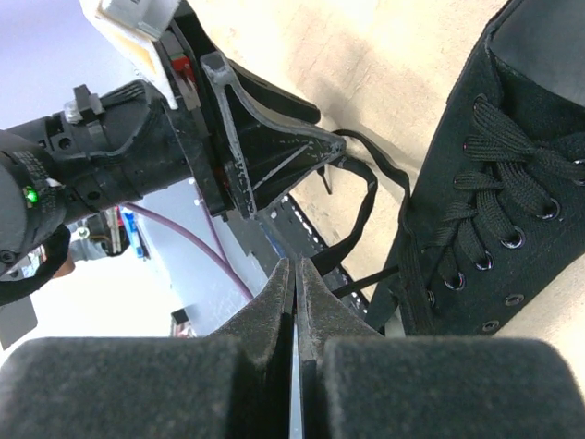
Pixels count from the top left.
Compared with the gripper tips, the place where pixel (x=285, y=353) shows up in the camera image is lower.
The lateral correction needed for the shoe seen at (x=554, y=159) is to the right.
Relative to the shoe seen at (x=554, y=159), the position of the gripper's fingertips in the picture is lower.
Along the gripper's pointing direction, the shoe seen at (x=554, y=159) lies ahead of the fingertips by 16 mm.
